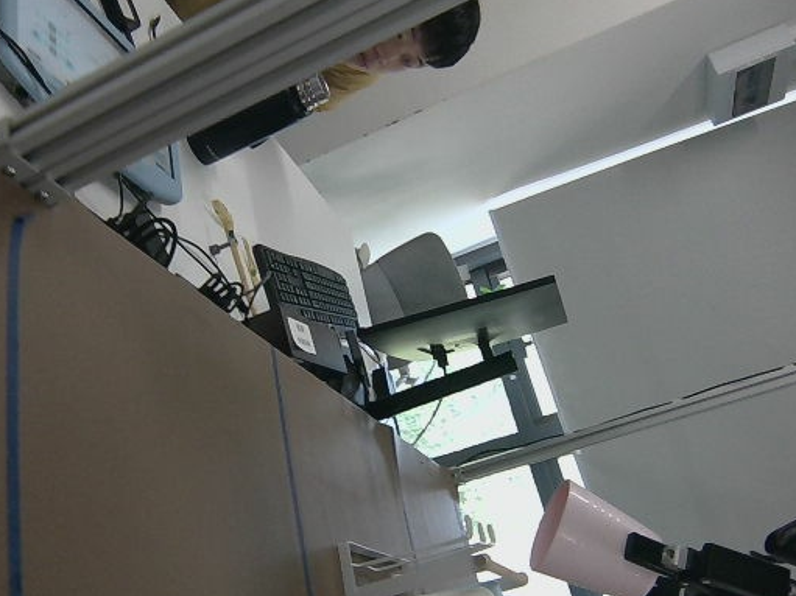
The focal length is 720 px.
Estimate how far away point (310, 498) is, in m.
0.85
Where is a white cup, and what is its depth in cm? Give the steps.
Pixel: (580, 539)
Opposite edges: (584, 587), (613, 508)
Span in pixels = √((613 - 584)² + (587 - 508)²) = 84 px
Real span ≈ 7.5 cm
Distance from the camera = focal length × real span / span in pixels = 720 × 7.5 / 84 = 64.3 cm
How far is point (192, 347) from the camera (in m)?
0.71
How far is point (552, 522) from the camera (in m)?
0.65
